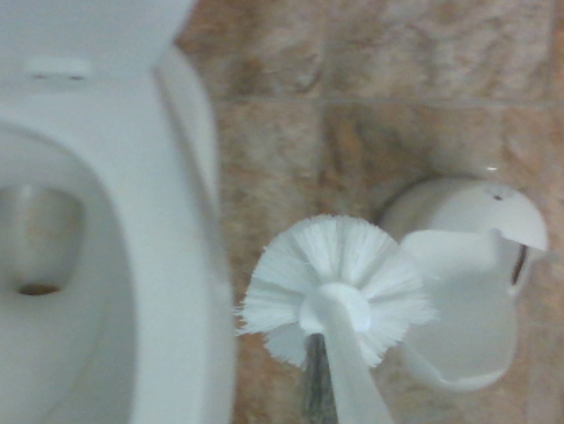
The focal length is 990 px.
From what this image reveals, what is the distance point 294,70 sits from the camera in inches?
34.90

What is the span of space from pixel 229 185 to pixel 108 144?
0.362 m

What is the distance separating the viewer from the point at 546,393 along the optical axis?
855mm

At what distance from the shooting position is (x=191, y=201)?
507mm

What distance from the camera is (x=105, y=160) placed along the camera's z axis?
0.518 meters

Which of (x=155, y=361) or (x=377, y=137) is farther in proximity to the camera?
(x=377, y=137)

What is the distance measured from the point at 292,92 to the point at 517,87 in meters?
0.192

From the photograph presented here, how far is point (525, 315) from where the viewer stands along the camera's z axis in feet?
2.832

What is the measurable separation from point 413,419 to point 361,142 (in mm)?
244

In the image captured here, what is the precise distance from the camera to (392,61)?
88.6 cm

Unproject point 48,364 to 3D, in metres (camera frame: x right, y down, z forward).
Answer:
(-0.169, 0.110, 0.701)

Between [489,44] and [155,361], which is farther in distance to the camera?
[489,44]

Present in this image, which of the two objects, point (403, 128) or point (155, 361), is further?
point (403, 128)

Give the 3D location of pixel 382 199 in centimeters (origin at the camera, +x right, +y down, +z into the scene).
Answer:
(8.7, -1.0, 87.3)

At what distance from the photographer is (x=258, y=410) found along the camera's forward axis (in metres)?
0.855

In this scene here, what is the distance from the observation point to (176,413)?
492 millimetres

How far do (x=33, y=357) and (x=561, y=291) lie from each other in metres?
0.447
